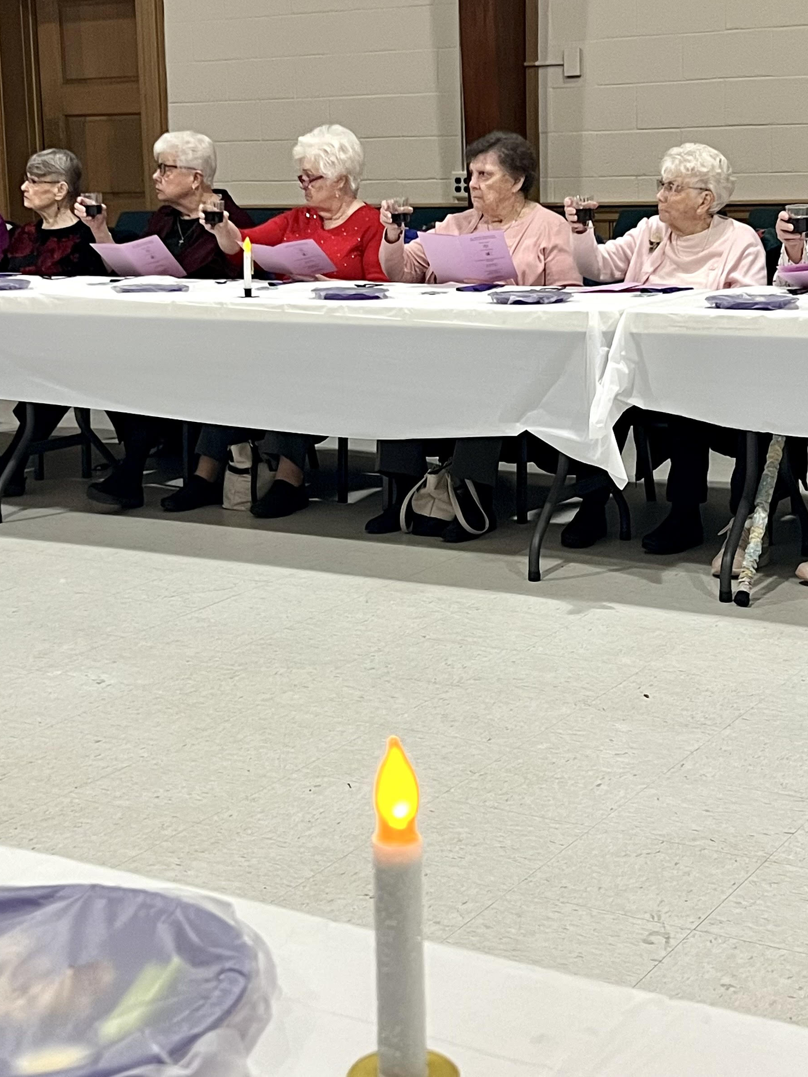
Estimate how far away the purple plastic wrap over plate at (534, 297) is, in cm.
383.4
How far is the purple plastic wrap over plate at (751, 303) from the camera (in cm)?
363.9
